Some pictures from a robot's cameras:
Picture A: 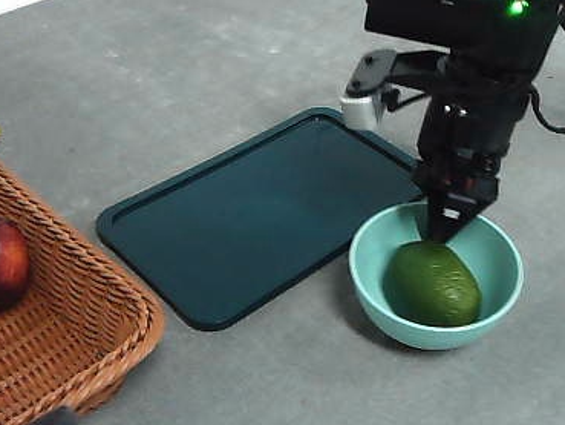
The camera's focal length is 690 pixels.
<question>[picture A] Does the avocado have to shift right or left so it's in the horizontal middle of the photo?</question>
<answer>left</answer>
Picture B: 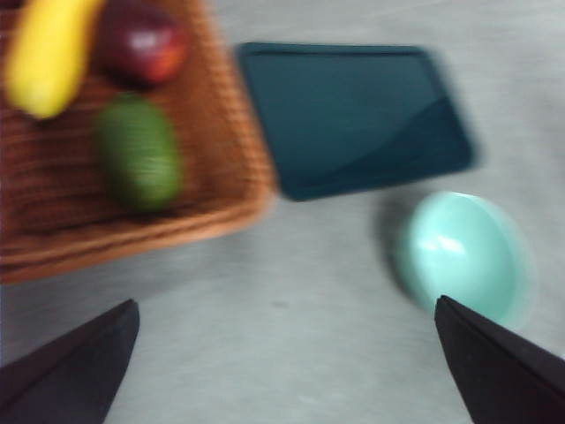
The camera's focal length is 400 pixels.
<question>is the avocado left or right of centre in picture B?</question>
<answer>left</answer>
